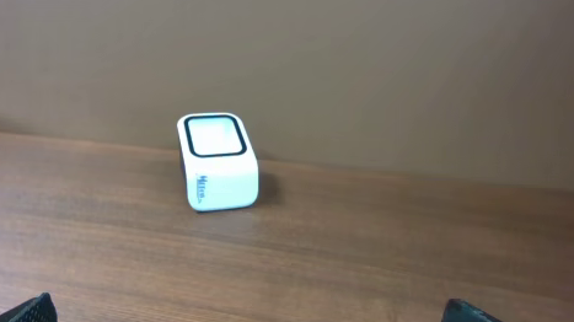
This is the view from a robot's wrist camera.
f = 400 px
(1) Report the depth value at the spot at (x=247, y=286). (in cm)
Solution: 37.1 centimeters
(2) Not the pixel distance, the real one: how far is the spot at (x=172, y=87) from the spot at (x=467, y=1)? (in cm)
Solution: 42.2 centimeters
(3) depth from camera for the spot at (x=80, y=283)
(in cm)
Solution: 35.1 centimeters
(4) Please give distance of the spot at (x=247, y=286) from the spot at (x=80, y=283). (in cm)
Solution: 15.7 centimeters
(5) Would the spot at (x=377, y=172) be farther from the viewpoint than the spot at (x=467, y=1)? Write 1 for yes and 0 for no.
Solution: 1
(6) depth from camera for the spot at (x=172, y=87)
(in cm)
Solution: 61.1 centimeters
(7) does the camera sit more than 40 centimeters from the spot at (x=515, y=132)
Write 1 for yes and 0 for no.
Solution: 1
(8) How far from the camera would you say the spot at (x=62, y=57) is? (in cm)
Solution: 60.5 centimeters
